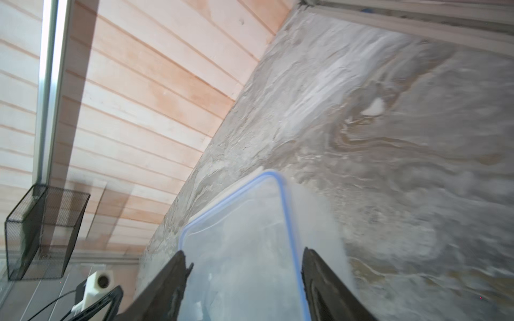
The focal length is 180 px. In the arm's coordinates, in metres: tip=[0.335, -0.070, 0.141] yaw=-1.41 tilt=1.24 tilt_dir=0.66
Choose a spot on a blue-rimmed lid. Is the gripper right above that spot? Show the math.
Blue-rimmed lid: at (245, 283)
Where the gripper would land: (366, 265)
Gap right in the picture ~ -0.186 m
Gap up in the picture ~ -0.023 m
Picture right, in the arm's axes = (cos(yaw), sin(yaw)) = (cos(-1.41), sin(-1.41)) = (0.160, -0.987)
Picture up, in the arm's axes = (-sin(yaw), cos(yaw)) = (0.987, 0.160)
Move = gap right * picture right + gap up * picture up = -0.186 * (0.160, -0.987) + (-0.023) * (0.987, 0.160) = (-0.052, 0.180) m
New position = tip + move = (0.335, -0.070) + (-0.052, 0.180) = (0.283, 0.110) m
Length of the move = sqrt((-0.052)**2 + 0.180**2) = 0.187 m
Lined up (within 0.02 m)? 0.187 >= 0.02, so no
